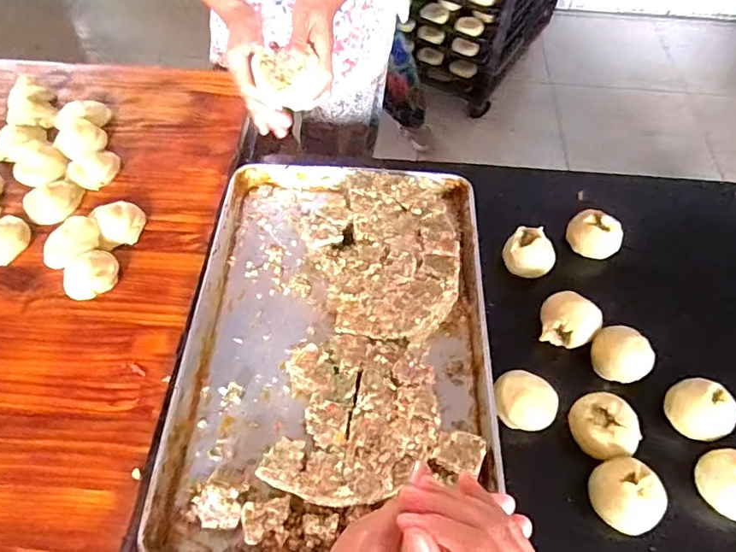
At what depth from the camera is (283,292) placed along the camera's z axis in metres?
0.757

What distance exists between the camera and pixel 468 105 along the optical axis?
80.59 inches

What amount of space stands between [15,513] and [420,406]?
0.479 metres

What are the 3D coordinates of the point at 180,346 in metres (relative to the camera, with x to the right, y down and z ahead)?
(-0.253, 0.095, 0.654)

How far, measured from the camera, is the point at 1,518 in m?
0.537

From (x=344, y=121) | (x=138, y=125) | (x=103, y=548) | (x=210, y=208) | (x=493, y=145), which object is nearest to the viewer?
(x=103, y=548)

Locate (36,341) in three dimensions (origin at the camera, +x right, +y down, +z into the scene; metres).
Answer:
(-0.457, 0.090, 0.660)

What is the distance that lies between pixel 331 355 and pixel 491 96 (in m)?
1.743

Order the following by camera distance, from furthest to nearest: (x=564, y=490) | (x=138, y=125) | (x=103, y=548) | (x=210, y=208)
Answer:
(x=138, y=125), (x=210, y=208), (x=564, y=490), (x=103, y=548)

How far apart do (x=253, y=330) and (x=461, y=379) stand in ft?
1.005

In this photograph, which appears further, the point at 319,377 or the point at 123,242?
the point at 123,242

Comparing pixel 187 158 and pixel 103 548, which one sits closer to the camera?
pixel 103 548

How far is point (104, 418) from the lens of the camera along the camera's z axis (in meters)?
0.596

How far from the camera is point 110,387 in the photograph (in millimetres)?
620

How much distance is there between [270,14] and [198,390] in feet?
2.066

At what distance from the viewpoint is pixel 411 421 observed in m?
0.596

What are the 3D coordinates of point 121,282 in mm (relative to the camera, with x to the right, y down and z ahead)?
(-364, 9, 713)

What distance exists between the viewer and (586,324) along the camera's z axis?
26.93 inches

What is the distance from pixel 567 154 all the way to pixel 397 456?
69.55 inches

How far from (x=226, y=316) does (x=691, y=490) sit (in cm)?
65.1

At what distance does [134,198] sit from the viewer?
31.12 inches

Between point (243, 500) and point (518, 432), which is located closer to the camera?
point (243, 500)

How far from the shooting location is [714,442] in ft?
2.063
